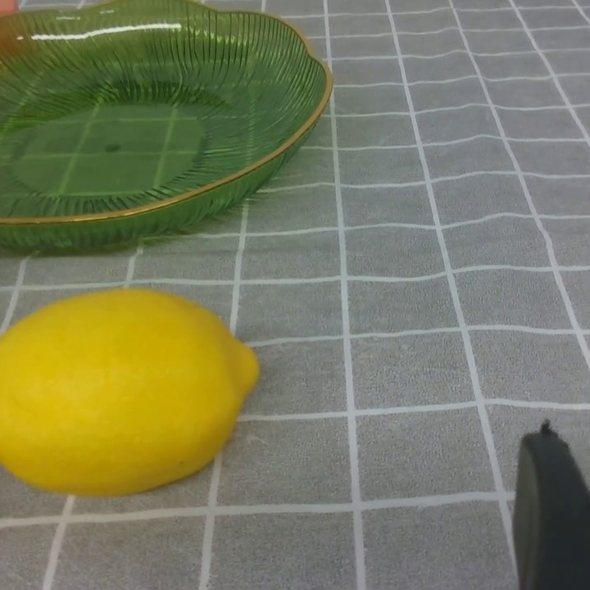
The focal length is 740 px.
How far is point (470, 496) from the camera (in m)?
0.244
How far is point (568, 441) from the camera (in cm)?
26.0
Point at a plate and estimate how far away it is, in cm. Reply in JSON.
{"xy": [90, 124], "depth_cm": 43.8}
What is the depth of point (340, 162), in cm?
40.1
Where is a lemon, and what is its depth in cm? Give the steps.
Pixel: (105, 390)
Opposite edges: (110, 290), (110, 495)
Span in pixels = 495 - 290 = 205 px
Actual span ≈ 6.4 cm
Depth = focal length × actual span / span in pixels = 740 × 6.4 / 205 = 23.1 cm
